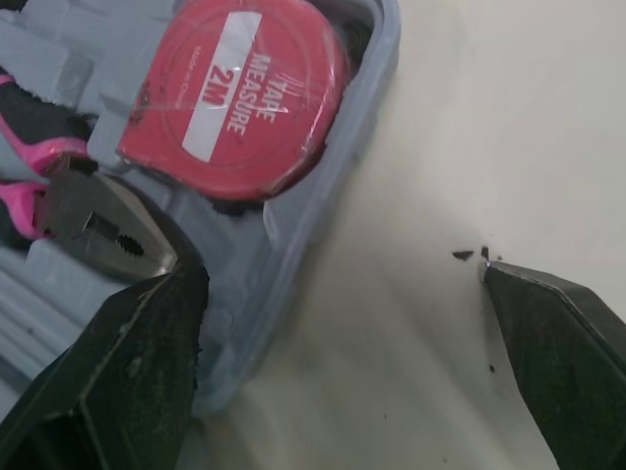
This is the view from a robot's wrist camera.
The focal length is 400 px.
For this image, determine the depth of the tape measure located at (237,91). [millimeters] 94
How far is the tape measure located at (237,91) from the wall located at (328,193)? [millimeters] 32
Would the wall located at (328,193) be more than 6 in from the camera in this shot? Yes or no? no
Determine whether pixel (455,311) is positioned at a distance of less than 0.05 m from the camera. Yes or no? no
